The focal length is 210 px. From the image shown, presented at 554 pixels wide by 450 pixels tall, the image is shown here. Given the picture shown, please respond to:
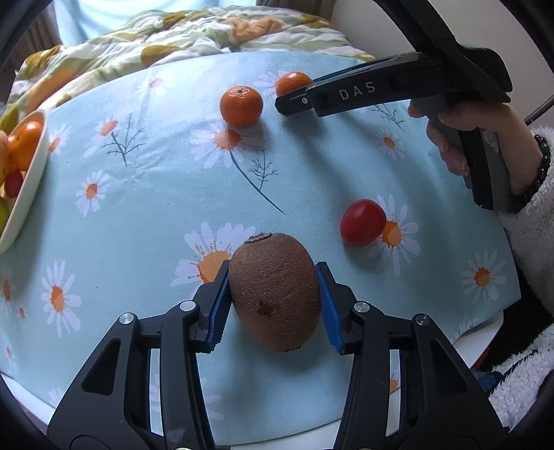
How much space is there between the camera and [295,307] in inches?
3.60

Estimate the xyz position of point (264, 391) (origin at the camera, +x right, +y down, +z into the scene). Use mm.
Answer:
(-7, 117, 102)

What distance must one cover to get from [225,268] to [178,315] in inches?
1.79

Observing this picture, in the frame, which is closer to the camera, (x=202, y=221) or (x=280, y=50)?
(x=202, y=221)

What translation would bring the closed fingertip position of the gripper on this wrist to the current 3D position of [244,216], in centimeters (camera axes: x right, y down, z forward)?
(-2.1, -3.2, 1.5)

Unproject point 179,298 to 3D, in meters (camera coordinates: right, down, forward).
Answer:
(-0.062, 0.055, 0.119)

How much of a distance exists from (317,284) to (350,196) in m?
0.087

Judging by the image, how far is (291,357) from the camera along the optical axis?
0.114 meters

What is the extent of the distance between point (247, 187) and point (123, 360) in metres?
0.132

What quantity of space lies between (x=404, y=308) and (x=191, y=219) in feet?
0.576

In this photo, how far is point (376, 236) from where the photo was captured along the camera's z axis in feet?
0.439

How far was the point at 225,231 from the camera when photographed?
0.458 feet

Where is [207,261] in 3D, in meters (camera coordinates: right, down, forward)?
(-0.044, 0.032, 0.131)

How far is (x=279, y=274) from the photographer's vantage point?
0.096 metres

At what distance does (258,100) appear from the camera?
0.511ft

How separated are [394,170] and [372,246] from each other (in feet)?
0.276

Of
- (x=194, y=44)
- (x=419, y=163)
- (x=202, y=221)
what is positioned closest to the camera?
(x=202, y=221)

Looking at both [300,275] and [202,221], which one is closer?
[300,275]

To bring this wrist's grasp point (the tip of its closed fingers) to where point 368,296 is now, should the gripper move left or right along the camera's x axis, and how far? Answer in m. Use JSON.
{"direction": "right", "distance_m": 0.067}

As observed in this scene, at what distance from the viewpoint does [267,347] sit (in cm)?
9.6

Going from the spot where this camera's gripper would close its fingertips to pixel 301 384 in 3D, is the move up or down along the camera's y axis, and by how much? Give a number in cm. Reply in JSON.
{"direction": "down", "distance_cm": 7.9}

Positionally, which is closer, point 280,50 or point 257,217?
point 257,217

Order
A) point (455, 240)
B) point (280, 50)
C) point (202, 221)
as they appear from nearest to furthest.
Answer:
1. point (202, 221)
2. point (455, 240)
3. point (280, 50)

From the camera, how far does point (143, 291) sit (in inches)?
4.56

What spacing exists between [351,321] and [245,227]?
0.093 meters

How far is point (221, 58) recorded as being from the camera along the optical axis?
0.701 feet

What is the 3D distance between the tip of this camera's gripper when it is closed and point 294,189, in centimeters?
6.0
